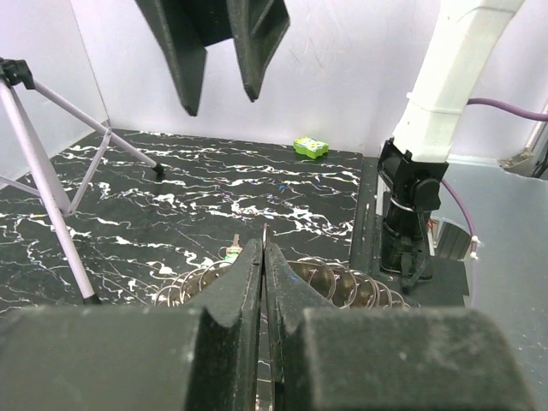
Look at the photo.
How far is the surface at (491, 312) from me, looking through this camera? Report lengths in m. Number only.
0.416
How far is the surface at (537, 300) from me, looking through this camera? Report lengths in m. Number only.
0.430
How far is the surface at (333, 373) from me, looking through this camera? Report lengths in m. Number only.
0.030
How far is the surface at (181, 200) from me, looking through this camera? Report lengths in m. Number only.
0.627
